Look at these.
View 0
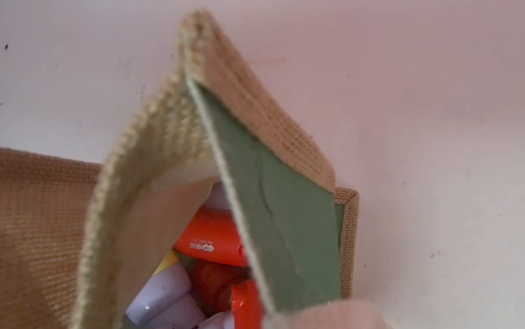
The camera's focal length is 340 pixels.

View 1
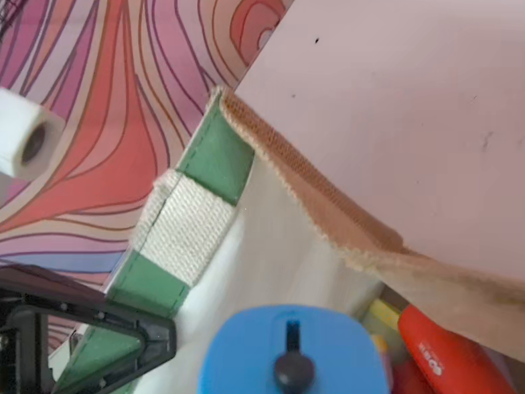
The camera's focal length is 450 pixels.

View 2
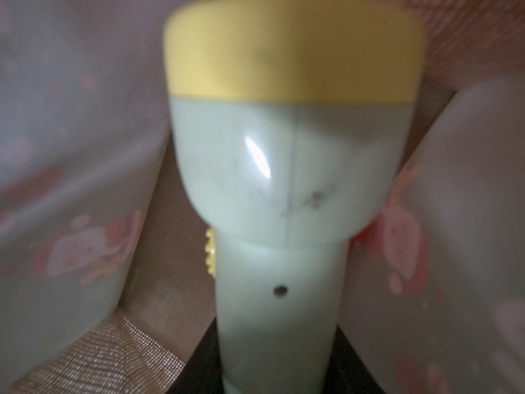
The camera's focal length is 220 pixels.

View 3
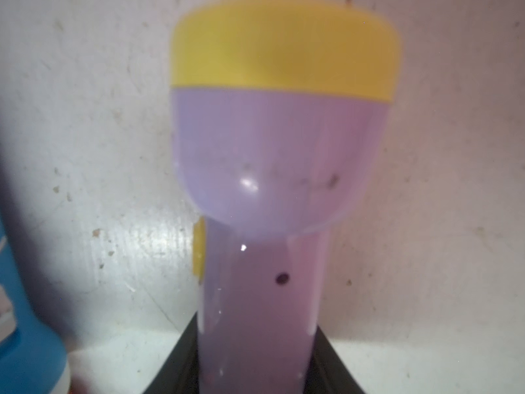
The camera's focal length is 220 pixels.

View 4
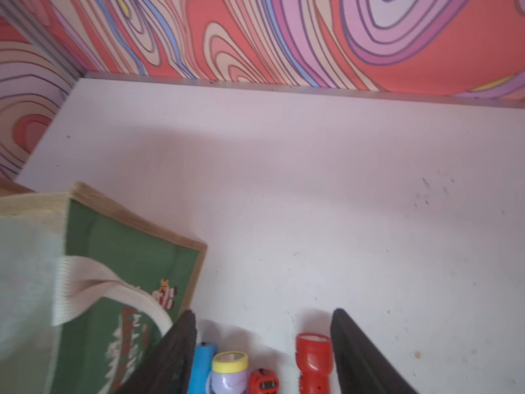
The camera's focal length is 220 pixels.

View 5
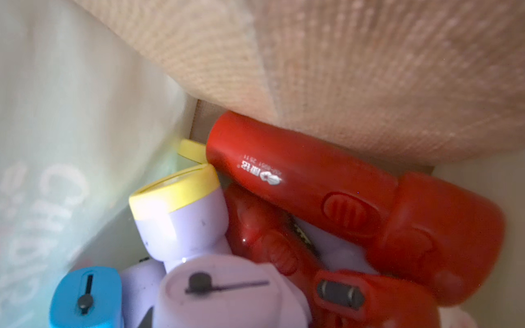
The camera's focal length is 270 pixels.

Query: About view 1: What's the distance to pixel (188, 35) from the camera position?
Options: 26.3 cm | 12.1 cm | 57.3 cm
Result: 57.3 cm
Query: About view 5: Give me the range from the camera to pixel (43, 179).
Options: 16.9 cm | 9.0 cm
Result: 9.0 cm
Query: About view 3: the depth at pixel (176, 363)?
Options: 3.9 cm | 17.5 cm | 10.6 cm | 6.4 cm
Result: 6.4 cm
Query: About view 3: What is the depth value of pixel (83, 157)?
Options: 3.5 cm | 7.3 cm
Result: 7.3 cm
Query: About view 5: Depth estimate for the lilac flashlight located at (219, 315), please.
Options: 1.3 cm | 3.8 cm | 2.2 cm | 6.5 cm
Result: 6.5 cm
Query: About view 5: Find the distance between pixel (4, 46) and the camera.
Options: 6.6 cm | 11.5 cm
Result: 6.6 cm
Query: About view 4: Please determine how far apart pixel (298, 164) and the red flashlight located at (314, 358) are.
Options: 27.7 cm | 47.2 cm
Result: 27.7 cm
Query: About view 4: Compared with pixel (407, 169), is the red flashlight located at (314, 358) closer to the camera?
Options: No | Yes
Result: Yes
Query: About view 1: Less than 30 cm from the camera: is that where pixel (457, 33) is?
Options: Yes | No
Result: No
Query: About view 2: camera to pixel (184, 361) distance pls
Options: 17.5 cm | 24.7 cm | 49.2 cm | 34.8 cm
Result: 17.5 cm
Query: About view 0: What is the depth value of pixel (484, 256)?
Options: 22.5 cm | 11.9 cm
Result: 22.5 cm
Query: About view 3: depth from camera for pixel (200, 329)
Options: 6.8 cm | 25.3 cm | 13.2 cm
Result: 6.8 cm
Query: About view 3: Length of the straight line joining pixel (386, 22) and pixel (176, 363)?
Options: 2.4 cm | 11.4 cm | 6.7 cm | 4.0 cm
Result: 11.4 cm
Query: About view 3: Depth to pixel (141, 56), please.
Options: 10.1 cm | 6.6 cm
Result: 6.6 cm
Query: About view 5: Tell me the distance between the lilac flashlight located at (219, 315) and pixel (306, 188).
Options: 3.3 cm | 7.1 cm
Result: 7.1 cm
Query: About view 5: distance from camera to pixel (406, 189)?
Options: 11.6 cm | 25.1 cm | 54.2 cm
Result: 11.6 cm
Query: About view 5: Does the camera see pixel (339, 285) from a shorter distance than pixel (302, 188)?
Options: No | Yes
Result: Yes
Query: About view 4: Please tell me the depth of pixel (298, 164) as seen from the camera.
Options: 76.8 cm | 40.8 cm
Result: 40.8 cm
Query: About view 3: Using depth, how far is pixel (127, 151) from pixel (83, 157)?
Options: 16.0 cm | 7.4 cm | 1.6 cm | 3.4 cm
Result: 1.6 cm
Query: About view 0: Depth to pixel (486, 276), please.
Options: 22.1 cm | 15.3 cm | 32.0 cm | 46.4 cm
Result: 22.1 cm
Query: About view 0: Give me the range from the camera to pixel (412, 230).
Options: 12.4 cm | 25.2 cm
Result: 25.2 cm
